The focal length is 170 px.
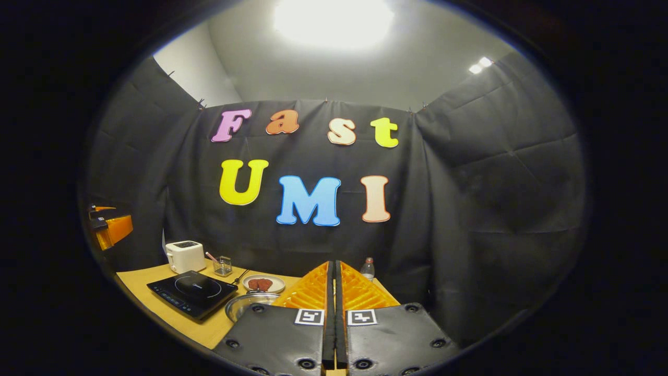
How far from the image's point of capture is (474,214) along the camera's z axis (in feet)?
1.85

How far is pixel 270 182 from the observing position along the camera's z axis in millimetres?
940

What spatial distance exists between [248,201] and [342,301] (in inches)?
37.76

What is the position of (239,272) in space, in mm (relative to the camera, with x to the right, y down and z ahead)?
(-520, 494, 701)

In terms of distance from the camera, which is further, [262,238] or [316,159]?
[316,159]

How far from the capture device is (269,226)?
877mm

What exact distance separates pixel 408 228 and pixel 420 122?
2.918 ft

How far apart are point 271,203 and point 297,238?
271mm

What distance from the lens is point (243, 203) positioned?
88.1 centimetres

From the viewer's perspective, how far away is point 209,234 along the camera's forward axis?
797 millimetres

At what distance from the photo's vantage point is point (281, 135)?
1.03 metres

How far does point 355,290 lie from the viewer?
0.307ft

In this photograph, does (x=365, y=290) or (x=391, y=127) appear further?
(x=391, y=127)

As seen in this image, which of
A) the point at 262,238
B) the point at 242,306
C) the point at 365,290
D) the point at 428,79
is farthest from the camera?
the point at 428,79

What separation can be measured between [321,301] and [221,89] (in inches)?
114.35

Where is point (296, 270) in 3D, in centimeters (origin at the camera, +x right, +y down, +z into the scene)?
(-22.4, 50.1, 83.2)

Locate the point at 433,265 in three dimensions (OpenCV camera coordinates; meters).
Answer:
(0.516, 0.438, 0.705)

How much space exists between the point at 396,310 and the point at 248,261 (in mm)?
1007

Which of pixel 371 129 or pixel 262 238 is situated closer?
pixel 262 238

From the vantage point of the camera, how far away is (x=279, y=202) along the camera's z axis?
3.011 ft

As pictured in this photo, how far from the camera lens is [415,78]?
1.73 m

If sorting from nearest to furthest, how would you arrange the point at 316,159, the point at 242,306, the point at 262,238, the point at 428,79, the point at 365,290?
the point at 365,290 < the point at 242,306 < the point at 262,238 < the point at 316,159 < the point at 428,79

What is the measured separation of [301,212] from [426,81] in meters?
2.70
